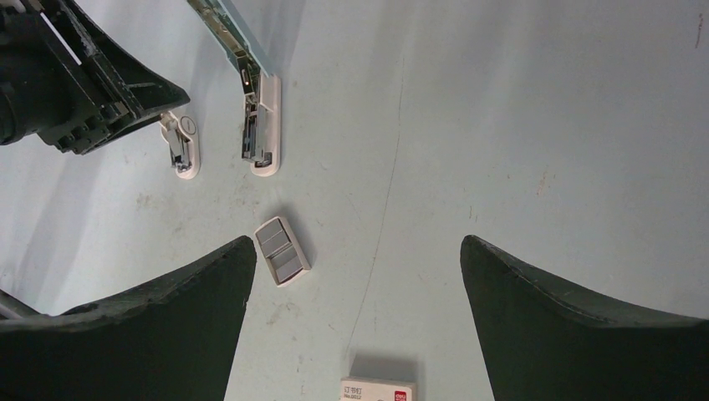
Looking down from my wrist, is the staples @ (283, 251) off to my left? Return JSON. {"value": true}
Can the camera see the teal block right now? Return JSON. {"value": false}
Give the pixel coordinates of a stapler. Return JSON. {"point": [261, 133]}
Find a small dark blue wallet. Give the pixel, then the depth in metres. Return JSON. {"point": null, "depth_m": null}
